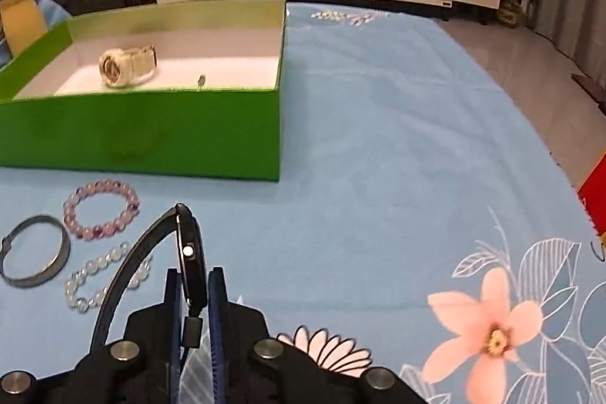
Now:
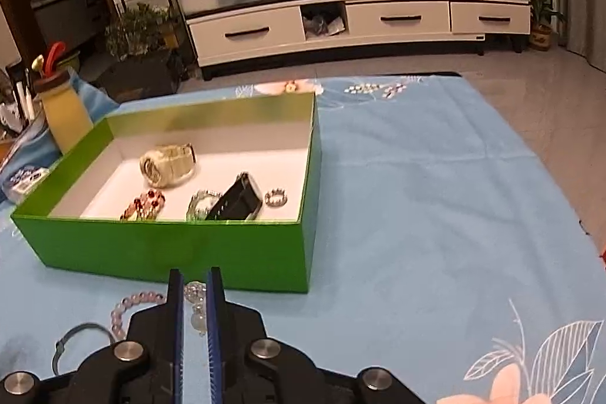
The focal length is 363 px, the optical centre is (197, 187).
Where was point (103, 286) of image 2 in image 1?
[55, 180]
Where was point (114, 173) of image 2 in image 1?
[70, 77]
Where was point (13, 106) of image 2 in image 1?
out of view
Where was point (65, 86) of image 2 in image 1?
out of view
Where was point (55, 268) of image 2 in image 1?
[5, 167]
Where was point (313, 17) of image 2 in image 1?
out of view
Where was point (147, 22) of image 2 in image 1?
out of view
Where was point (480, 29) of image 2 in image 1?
out of view
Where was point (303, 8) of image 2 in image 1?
out of view
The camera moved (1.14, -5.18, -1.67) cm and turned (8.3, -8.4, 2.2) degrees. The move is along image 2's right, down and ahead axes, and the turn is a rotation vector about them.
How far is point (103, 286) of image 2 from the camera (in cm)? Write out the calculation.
Match in image 1: (55, 180)
Lens distortion: too large to triangulate
Depth by eye ≈ 32.1 cm
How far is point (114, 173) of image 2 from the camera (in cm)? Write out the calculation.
Match in image 1: (70, 77)
Lens distortion: too large to triangulate
Depth by eye ≈ 48.6 cm
